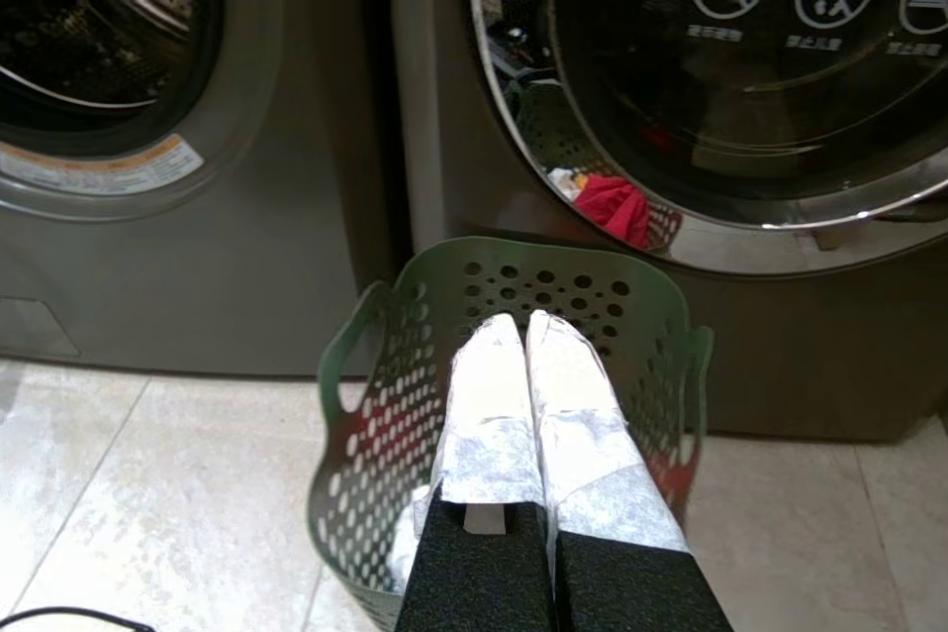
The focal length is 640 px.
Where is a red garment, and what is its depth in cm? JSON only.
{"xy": [611, 201], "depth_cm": 60.5}
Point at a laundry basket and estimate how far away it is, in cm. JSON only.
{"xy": [474, 278], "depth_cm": 69.8}
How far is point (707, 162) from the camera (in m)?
0.586
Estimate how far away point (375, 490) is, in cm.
61.6
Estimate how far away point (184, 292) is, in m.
0.807
